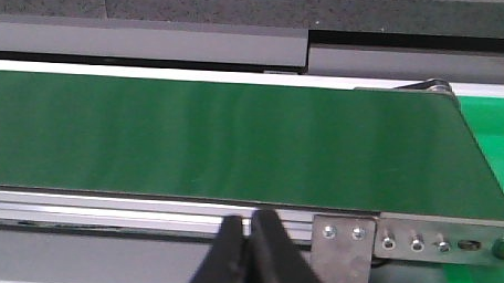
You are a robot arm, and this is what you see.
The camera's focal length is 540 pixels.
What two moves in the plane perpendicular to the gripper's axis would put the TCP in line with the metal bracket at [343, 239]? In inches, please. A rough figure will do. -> Right 2 in, then down 4 in.
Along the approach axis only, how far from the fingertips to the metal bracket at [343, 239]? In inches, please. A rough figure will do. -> Approximately 6 in.
